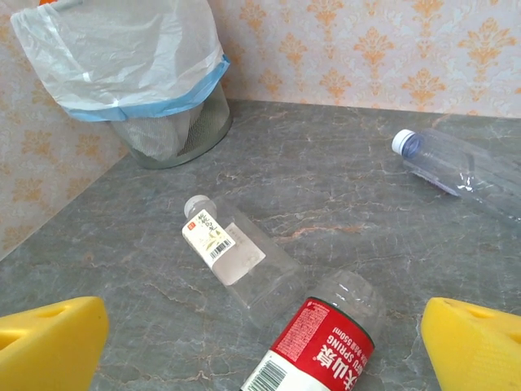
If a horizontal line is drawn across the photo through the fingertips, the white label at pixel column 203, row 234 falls above it.
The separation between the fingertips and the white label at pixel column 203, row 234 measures 0.277 m.
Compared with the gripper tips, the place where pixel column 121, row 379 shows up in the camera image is lower.
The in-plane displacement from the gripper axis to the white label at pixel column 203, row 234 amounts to 0.068 m to the left and 0.128 m down.
